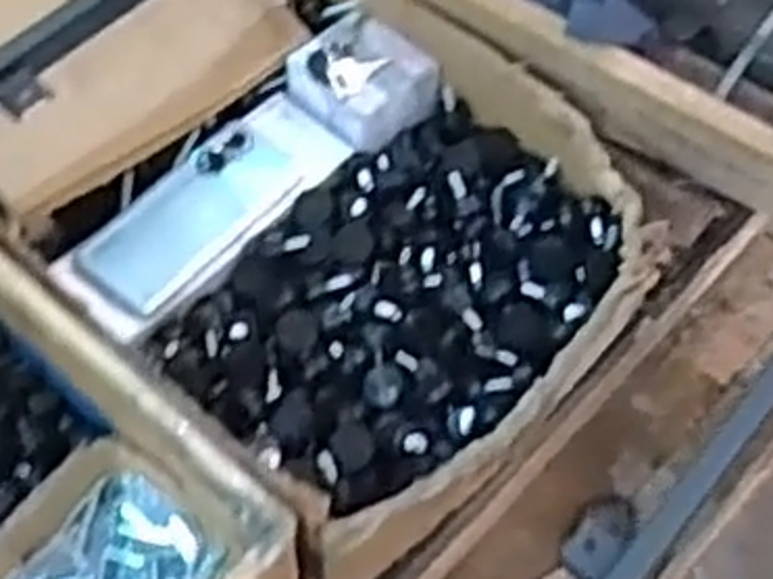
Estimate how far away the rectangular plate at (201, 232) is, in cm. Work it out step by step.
Edges: (87, 313), (318, 123)
Physical span ≈ 21.4 cm
Span in the image = √((318 − 87)² + (313 − 123)²) = 299 px
Focal length ≈ 1310 px
Distance from the camera = focal length × physical span / span in the image = 1310 × 21.4 / 299 = 93.8 cm
